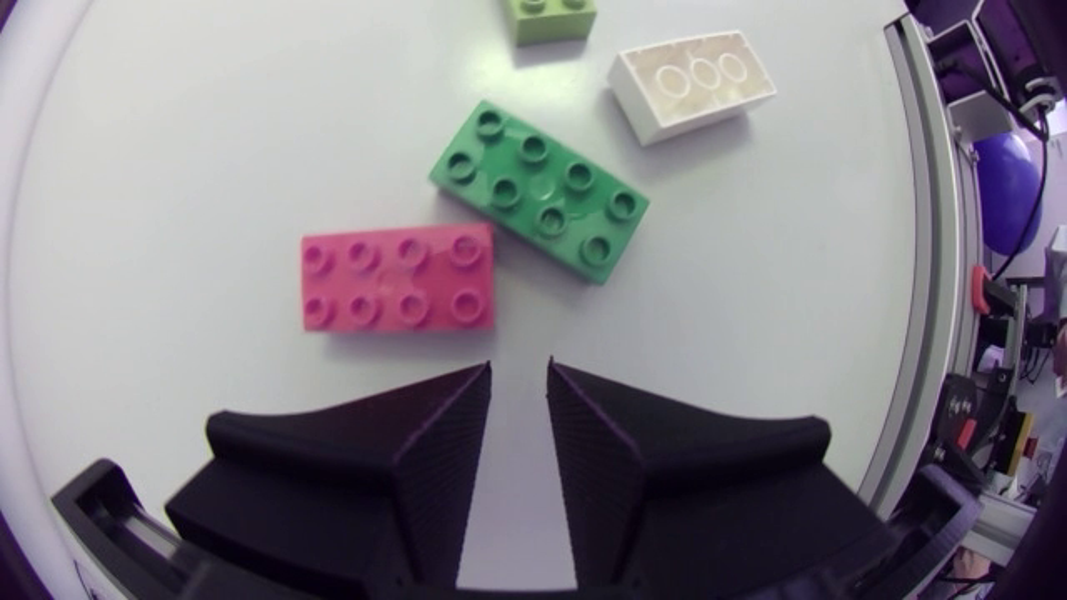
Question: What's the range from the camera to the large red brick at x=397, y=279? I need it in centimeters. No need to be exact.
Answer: around 11 centimeters

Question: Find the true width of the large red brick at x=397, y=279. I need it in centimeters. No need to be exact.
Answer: around 3 centimeters

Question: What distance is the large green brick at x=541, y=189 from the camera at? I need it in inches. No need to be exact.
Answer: around 4 inches

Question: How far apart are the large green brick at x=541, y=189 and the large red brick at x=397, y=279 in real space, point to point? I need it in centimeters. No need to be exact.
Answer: around 5 centimeters

